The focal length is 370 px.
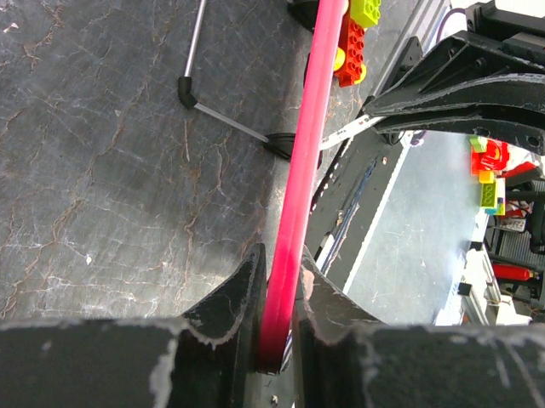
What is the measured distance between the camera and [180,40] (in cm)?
30.3

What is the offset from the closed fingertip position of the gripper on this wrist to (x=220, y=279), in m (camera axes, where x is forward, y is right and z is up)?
(0.188, -0.049, -0.050)

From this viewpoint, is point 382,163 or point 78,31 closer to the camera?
point 78,31

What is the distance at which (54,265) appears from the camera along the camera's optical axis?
9.53 inches

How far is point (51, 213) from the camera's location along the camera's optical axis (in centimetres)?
24.0

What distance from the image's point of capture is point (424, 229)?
654mm

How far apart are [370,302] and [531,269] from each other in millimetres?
4257

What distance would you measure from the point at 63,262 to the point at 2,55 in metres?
0.131

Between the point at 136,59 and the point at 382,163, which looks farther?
the point at 382,163

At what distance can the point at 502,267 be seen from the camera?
401.3 cm

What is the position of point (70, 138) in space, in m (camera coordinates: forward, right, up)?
(0.246, -0.134, 0.043)

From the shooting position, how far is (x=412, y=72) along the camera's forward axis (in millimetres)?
275

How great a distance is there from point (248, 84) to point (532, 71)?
0.231 metres

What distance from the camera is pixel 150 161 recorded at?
28.7cm

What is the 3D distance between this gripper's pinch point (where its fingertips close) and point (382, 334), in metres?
0.116

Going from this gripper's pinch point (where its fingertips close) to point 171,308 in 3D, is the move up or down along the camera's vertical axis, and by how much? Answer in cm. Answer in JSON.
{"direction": "down", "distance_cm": 6.6}

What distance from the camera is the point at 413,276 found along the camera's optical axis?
623 mm

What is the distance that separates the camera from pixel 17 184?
22.7 centimetres

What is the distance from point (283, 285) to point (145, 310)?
22.2 cm

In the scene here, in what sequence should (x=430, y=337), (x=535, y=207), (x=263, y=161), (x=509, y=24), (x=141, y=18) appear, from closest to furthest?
(x=430, y=337) → (x=509, y=24) → (x=141, y=18) → (x=263, y=161) → (x=535, y=207)

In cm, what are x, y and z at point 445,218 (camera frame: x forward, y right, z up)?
(72.6, 34.7, -3.0)

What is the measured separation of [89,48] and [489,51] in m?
0.265

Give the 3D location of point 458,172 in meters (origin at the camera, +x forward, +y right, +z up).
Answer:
(0.775, 0.398, 0.068)

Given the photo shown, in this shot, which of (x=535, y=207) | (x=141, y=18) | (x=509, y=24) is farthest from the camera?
(x=535, y=207)

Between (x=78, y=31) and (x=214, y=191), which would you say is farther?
(x=214, y=191)

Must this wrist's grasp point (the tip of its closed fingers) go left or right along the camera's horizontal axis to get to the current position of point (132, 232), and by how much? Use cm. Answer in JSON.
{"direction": "left", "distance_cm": 10.7}

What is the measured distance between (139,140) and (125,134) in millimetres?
11
